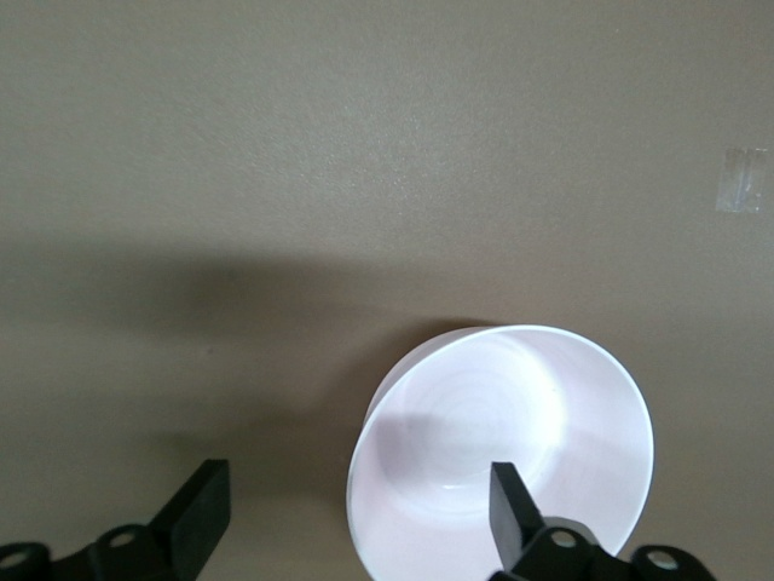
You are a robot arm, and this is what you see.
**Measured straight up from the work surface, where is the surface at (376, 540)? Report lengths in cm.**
~2.9 centimetres

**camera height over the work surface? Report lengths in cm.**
~18.6 centimetres

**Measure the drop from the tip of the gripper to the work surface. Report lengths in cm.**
~3.7 centimetres

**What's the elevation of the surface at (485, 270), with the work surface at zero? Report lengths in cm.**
~0.0 centimetres

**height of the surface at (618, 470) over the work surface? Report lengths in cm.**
~3.3 centimetres

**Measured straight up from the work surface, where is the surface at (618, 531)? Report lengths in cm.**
~4.0 centimetres

